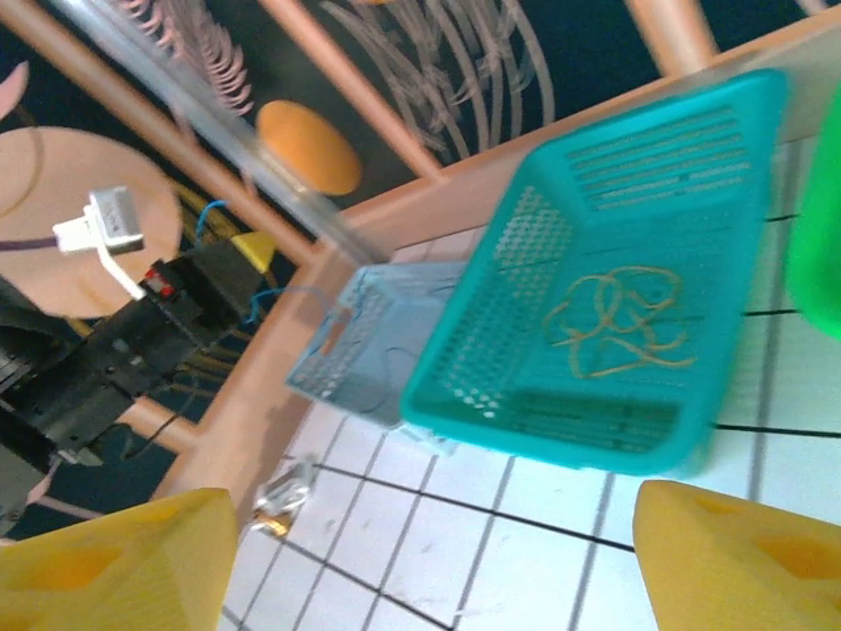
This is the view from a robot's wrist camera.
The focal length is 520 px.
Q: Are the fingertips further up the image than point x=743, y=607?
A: yes
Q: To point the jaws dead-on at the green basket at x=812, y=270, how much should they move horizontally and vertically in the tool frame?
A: 22.5 centimetres right, 3.4 centimetres down
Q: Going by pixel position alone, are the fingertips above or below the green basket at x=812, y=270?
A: below
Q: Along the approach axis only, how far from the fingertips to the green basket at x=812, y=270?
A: 21.3 centimetres
